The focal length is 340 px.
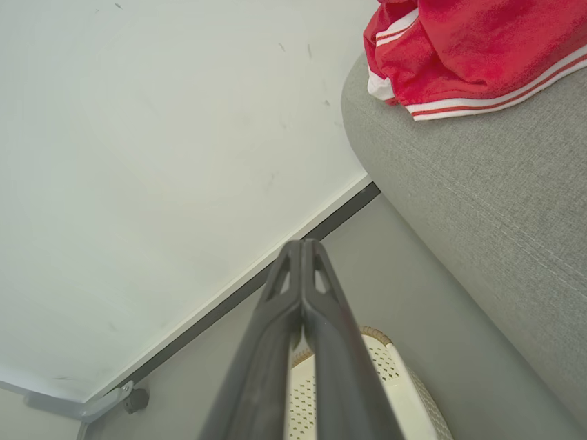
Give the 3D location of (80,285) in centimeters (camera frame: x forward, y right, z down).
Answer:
(80.3, -49.2, 15.1)

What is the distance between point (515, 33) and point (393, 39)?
0.316 feet

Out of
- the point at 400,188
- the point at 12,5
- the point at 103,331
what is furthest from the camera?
the point at 103,331

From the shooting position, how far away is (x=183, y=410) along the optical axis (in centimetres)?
82.2

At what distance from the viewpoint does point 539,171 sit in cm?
19.5

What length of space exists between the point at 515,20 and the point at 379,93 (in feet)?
0.499

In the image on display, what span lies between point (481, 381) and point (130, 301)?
785 mm

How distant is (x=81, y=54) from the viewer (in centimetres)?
56.3

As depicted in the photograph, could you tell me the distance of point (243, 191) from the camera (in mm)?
734

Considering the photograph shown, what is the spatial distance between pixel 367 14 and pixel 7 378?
47.47 inches

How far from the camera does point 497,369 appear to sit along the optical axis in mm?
433

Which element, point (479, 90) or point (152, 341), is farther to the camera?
point (152, 341)

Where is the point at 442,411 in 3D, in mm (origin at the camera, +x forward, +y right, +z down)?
(450, 212, 273)

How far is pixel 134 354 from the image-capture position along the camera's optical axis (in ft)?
3.143

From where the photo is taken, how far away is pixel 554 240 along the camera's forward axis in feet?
0.586

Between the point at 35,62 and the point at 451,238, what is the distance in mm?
663

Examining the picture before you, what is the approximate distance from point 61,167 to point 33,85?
0.145 m

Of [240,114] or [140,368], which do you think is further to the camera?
[140,368]

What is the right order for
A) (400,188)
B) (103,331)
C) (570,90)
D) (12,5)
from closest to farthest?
(570,90) → (400,188) → (12,5) → (103,331)

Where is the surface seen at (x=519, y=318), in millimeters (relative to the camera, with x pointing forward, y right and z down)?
(217, 156, 68)

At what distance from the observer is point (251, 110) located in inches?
25.47

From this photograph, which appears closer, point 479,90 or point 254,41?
point 479,90

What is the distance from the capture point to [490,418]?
0.405m
